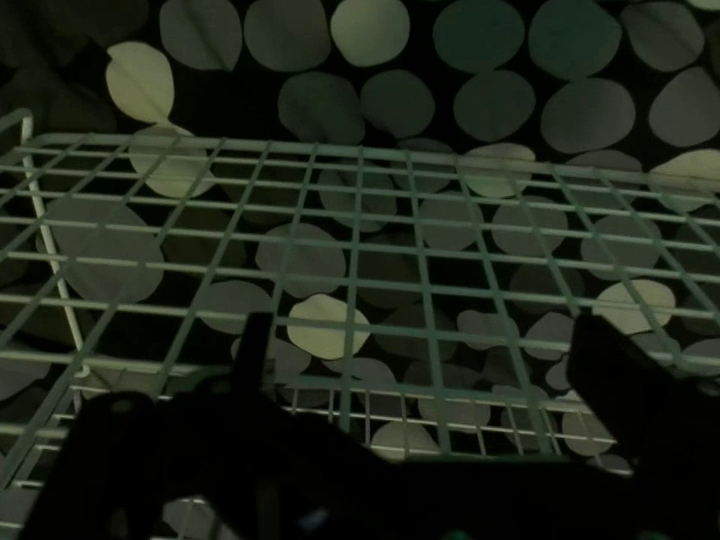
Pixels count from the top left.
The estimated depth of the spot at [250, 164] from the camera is 32.4 cm.
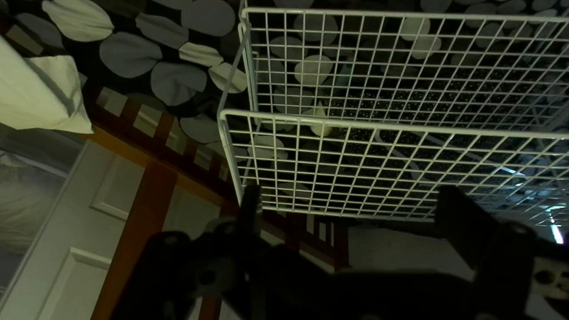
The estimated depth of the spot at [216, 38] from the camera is 67.0 cm.
